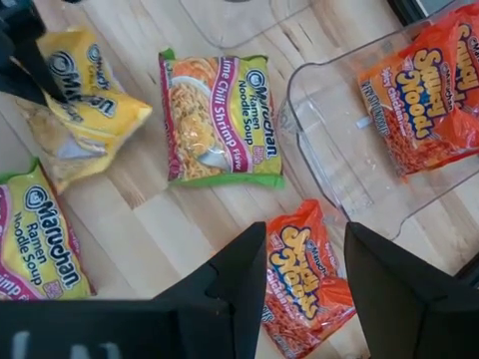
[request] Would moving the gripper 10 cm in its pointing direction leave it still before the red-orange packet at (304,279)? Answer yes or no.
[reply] yes
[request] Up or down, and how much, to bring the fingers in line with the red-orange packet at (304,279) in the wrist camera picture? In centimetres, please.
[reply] 14.6 cm down
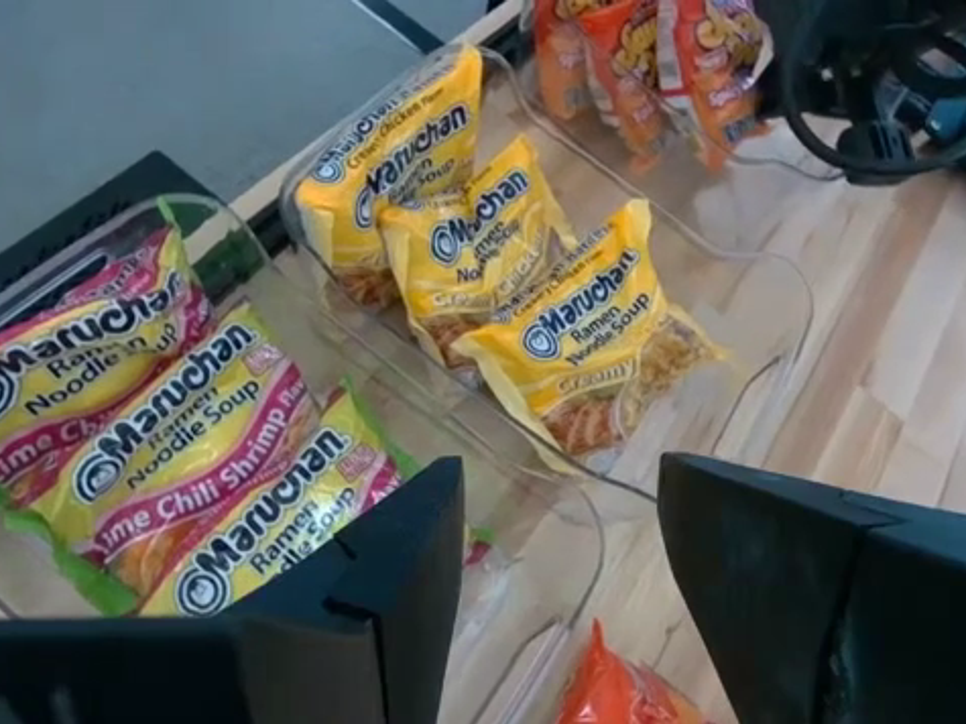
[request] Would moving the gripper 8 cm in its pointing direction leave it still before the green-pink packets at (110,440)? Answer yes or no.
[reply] yes
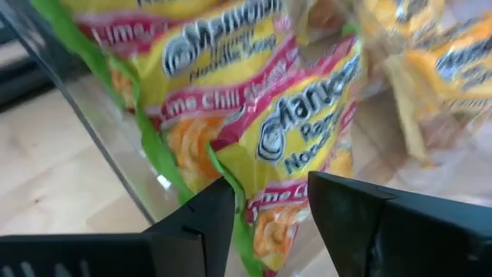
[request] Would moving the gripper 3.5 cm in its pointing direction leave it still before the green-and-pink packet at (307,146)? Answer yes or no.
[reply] no
